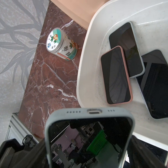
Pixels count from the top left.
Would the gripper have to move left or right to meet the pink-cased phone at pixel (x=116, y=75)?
right
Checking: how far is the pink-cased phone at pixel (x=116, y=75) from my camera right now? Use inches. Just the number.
10.3
